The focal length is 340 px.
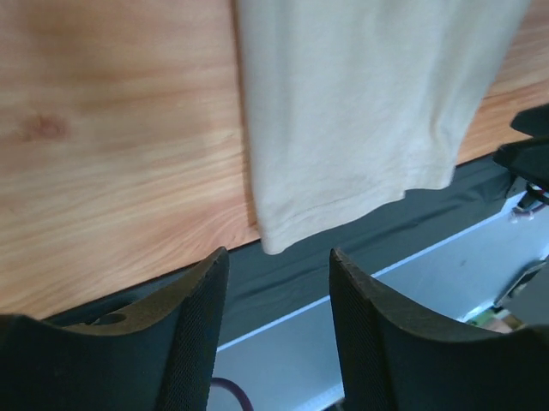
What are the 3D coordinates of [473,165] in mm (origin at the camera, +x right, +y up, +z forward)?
(192, 42, 331)

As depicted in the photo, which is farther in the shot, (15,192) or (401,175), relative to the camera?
(401,175)

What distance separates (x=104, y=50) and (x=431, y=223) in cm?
33.9

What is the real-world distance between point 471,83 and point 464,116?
0.101 feet

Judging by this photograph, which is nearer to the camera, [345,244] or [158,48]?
[158,48]

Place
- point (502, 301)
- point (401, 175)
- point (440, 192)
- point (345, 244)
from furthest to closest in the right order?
point (502, 301)
point (440, 192)
point (345, 244)
point (401, 175)

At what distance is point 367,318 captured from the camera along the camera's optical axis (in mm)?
83

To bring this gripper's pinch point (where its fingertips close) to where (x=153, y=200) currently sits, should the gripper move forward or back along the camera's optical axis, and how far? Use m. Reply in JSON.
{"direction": "forward", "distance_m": 0.034}

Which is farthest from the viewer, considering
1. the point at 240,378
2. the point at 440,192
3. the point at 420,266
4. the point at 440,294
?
the point at 440,294

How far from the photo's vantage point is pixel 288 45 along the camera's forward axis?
16.4 centimetres

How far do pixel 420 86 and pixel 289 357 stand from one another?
13.17 inches

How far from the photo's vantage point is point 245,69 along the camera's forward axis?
161 mm

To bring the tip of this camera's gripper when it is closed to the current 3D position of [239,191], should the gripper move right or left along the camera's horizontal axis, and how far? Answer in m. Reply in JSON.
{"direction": "left", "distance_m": 0.024}

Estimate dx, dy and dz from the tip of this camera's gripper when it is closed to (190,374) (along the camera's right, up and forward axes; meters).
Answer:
(-0.022, -0.023, -0.062)

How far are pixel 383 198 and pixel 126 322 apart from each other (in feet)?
0.792

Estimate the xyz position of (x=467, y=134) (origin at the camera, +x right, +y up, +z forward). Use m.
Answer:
(0.167, 0.065, 0.295)

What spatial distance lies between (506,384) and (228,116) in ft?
0.523

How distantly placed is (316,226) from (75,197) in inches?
6.07

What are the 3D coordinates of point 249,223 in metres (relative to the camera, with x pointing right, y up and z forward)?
(-0.021, -0.010, 0.231)

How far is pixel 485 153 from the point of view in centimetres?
33.3

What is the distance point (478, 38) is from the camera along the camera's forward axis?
22.3 centimetres

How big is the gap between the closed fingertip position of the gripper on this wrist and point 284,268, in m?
0.137

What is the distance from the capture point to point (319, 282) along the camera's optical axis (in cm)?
32.5

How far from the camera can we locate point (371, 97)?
0.691 feet

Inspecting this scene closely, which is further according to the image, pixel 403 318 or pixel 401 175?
pixel 401 175

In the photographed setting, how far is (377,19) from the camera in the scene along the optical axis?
0.178 m

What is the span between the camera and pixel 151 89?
14.6 centimetres
